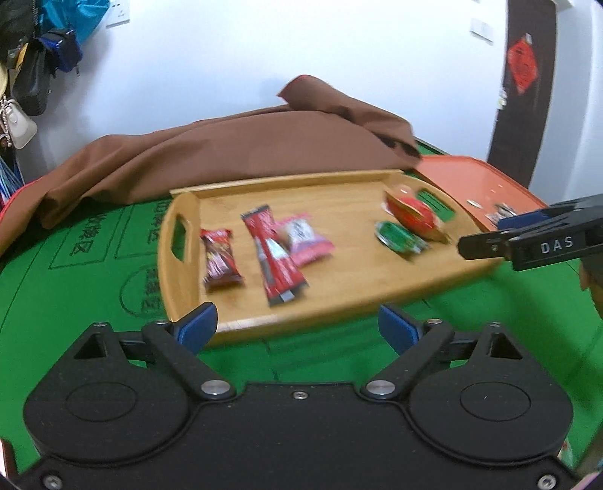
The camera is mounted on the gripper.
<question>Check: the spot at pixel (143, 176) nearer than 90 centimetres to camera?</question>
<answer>Yes.</answer>
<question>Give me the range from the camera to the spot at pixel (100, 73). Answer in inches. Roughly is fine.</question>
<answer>The camera is 25 inches from the spot at pixel (100, 73).</answer>
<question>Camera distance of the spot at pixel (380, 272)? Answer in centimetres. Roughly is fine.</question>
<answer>Close to 27 centimetres.</answer>
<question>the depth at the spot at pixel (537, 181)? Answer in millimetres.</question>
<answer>Maybe 1707 millimetres.</answer>
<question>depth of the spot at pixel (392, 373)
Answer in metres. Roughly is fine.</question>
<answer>About 0.07 metres.</answer>
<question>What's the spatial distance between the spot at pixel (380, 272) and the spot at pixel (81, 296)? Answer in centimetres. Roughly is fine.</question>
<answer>~32 centimetres</answer>
